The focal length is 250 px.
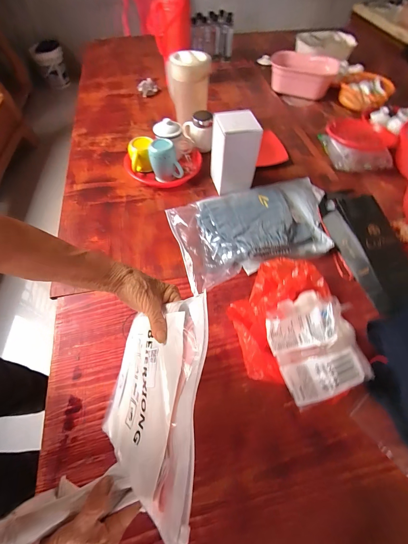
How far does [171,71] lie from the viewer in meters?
0.82

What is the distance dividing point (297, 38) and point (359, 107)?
61.1 centimetres

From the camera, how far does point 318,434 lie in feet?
1.52

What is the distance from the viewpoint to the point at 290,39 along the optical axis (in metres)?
1.53

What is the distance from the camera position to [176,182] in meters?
0.80

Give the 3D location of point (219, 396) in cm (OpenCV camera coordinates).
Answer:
(3.0, 25.1, 49.9)

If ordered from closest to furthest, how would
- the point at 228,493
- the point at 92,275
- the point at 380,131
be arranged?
the point at 92,275
the point at 228,493
the point at 380,131

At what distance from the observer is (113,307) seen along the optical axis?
589mm

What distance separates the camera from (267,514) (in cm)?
41.0

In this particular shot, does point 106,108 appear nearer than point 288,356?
No

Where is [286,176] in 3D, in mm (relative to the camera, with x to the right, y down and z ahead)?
(295, -339, 882)

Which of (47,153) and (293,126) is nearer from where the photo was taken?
(293,126)

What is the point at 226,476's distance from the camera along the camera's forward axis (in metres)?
0.43

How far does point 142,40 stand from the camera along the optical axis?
1534mm

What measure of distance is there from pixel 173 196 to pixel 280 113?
75.1cm

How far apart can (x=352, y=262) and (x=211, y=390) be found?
494 millimetres

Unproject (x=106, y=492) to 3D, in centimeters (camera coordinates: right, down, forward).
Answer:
(-10.5, 23.8, 26.7)

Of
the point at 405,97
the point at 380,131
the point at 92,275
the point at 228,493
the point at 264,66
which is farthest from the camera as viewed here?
the point at 405,97

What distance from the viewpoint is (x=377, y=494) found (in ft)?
1.39

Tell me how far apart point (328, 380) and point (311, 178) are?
69.7 cm

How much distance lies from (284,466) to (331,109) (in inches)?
55.22

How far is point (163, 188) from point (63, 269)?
551 mm
